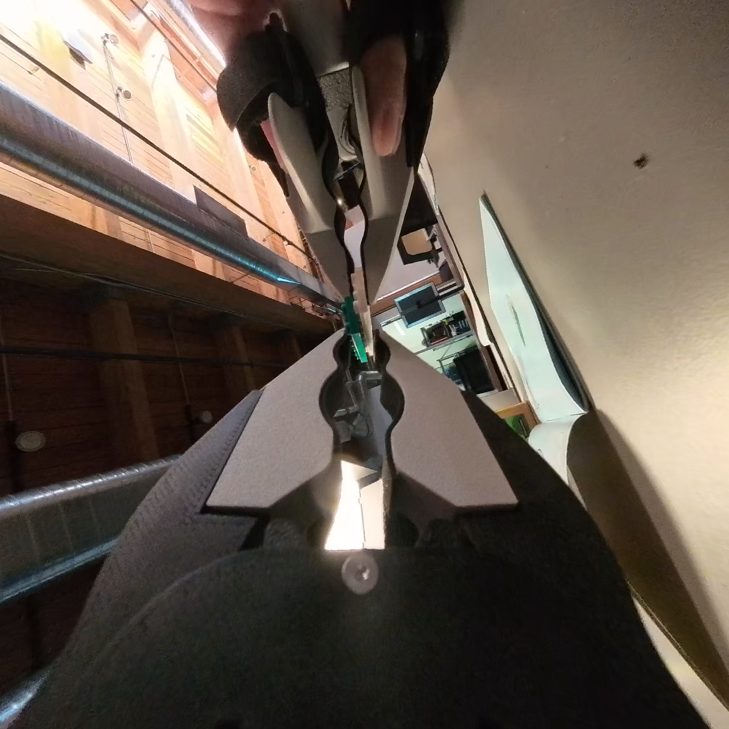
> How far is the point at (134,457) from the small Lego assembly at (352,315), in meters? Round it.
2.80 m
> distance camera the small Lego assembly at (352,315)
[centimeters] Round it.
13 cm
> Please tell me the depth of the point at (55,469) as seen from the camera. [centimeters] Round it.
203 cm
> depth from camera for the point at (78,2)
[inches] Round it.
142 in
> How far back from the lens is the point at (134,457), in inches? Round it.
89 in
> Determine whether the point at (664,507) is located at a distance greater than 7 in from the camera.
No
